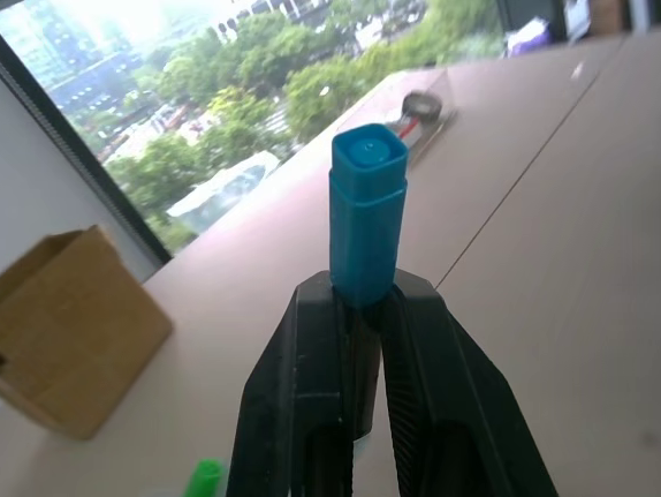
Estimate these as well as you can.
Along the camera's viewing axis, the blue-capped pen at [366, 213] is 7.3 cm out.
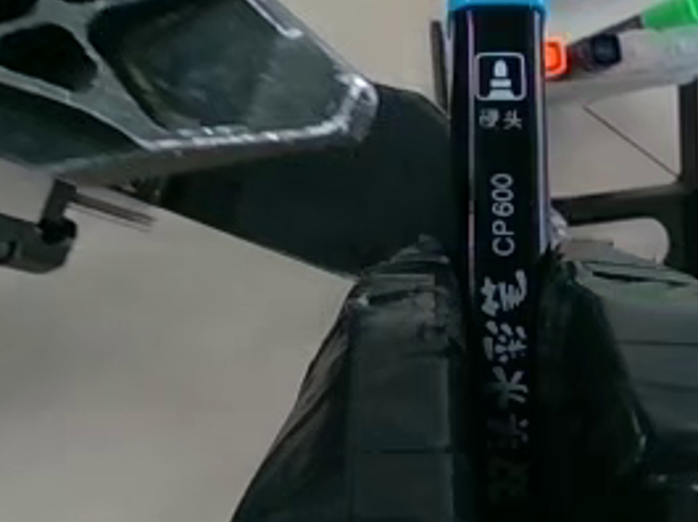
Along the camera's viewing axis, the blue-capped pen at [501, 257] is 9.0 cm out.
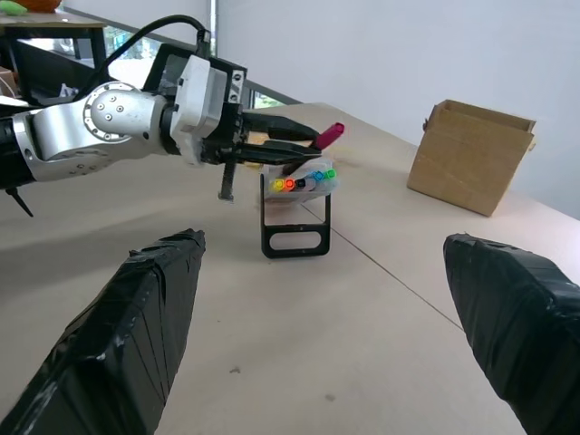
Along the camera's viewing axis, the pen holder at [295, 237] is 41.1 cm out.
